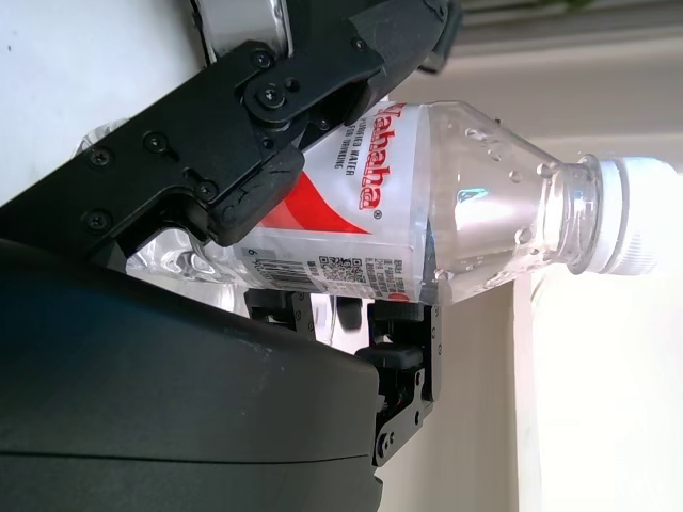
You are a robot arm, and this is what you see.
What's the z-distance of point column 203, row 118 from the camera? Use centimetres.

7.6 centimetres

What's the distance from my viewpoint to point column 104, row 164? Use centimetres.

6.8 centimetres

Please report the distance between the lens and point column 121, row 173. Use centimetres.

6.9 centimetres

What is the depth value of point column 221, row 82? Use centimetres.

7.8 centimetres

Length of the straight line joining point column 332, row 217 and point column 121, row 173? Use centimetres.

4.4 centimetres

